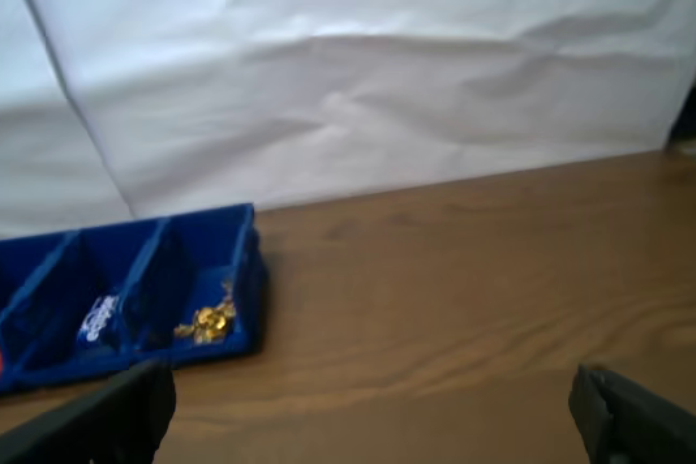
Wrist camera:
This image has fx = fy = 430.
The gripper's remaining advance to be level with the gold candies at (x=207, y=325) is 24.1 cm.
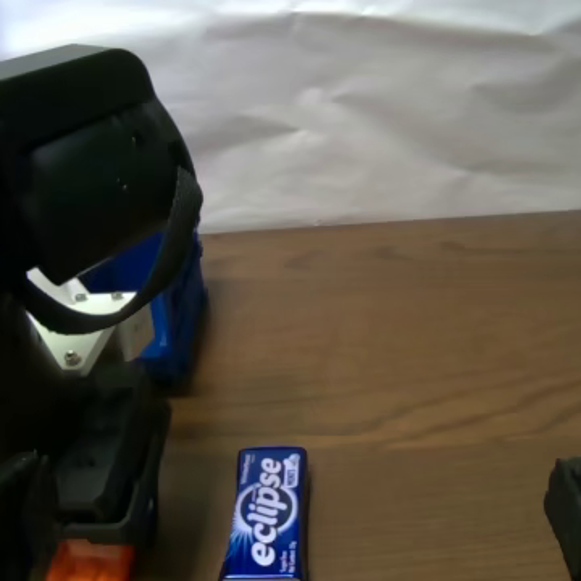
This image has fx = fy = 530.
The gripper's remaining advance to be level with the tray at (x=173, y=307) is 24.3 cm.
